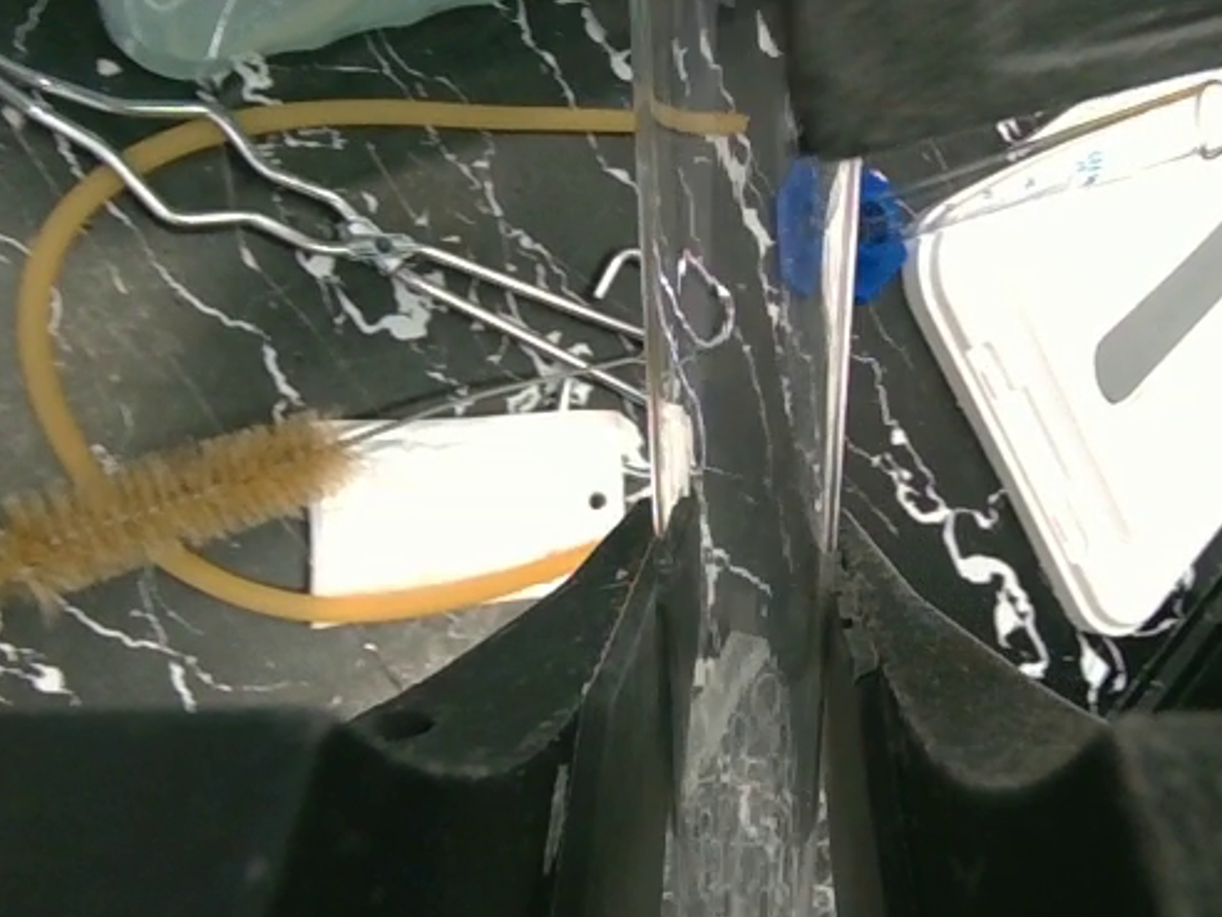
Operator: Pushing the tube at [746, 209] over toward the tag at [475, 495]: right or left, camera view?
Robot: left
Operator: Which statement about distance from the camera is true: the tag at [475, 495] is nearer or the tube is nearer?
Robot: the tube is nearer
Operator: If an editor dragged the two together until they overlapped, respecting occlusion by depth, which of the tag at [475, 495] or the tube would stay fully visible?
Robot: the tube
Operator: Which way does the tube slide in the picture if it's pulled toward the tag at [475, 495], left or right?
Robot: left
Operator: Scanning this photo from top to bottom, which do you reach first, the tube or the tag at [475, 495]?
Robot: the tube
